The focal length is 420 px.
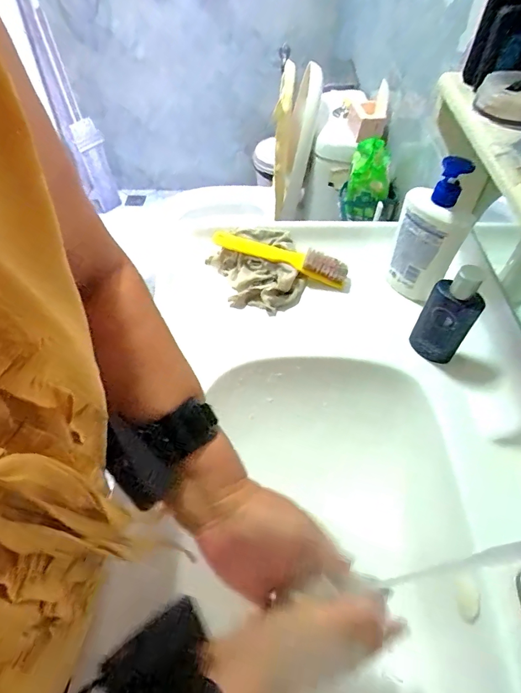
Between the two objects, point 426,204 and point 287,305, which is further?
point 287,305

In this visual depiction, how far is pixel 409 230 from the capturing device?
548 mm

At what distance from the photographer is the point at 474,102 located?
40.6cm

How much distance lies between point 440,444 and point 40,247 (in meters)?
0.478

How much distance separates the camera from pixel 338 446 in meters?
0.562

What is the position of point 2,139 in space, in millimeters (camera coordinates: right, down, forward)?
(-107, -86, 171)

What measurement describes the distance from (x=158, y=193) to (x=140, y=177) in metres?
0.207

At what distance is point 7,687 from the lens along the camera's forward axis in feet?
0.579

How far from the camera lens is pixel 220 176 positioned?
211.8 cm

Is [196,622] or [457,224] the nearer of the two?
[196,622]

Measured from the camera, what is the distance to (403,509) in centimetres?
52.0

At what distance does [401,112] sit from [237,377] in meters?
0.877

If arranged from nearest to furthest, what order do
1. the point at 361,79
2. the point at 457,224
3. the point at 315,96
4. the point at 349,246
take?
1. the point at 457,224
2. the point at 349,246
3. the point at 315,96
4. the point at 361,79

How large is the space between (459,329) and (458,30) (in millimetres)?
572

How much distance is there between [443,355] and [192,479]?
361mm

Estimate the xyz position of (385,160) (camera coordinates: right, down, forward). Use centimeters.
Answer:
(26.3, -39.2, 87.3)

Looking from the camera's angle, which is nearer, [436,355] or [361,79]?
[436,355]

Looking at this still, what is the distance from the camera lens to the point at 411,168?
916 mm

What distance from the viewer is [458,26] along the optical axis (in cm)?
69.9

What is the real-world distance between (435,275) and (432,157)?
0.437 m

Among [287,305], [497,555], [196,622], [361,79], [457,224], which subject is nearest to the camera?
[497,555]

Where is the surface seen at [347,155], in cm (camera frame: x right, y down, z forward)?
(21.6, -47.6, 103.4)

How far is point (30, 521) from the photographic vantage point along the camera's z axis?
0.180 meters
